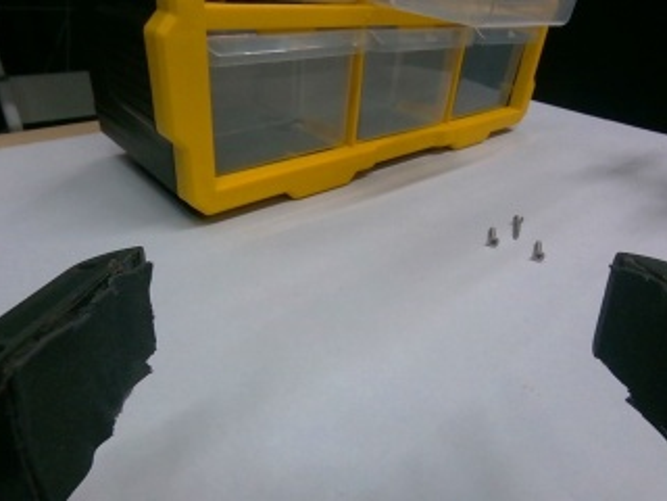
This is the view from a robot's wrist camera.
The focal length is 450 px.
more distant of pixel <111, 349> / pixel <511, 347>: pixel <511, 347>
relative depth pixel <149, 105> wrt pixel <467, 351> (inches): 2.2
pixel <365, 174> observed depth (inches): 14.3
